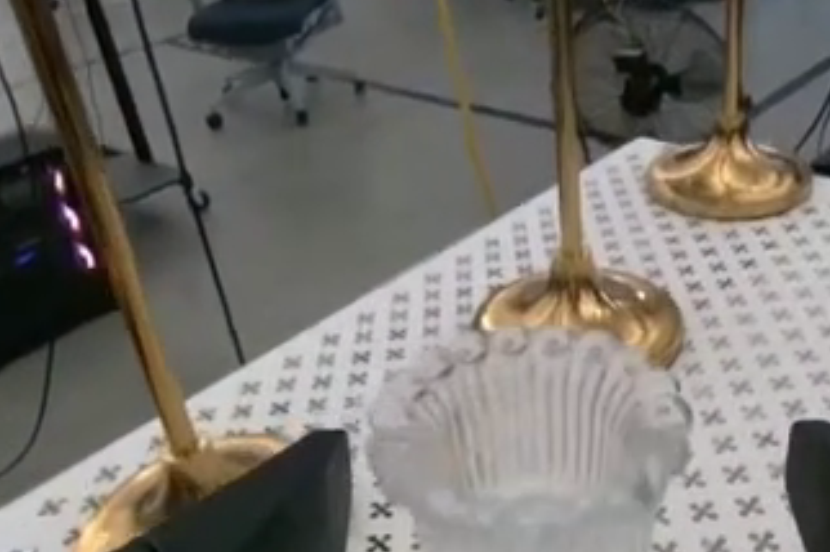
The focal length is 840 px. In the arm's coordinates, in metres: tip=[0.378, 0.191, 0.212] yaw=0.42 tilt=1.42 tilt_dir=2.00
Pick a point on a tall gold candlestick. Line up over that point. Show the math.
Tall gold candlestick: pixel (573, 297)
Going straight down, the gripper lands: below the picture
Error right in the picture ≈ 0.012 m
Error up in the picture ≈ 0.136 m
Picture right, in the arm's axes = (cos(yaw), sin(yaw)) = (cos(0.42), sin(0.42)) = (0.913, 0.408)
Picture up, in the arm's axes = (-sin(yaw), cos(yaw)) = (-0.408, 0.913)
Move = error right × picture right + error up × picture up = 0.012 × (0.913, 0.408) + 0.136 × (-0.408, 0.913) = (-0.045, 0.129) m
Target = tip + move = (0.378, 0.191) + (-0.045, 0.129) = (0.333, 0.320) m
Distance to move = √((-0.045)² + 0.129²) = 0.137 m
Lined up to begin with (within 0.02 m)? 0.137 ≥ 0.02, so no
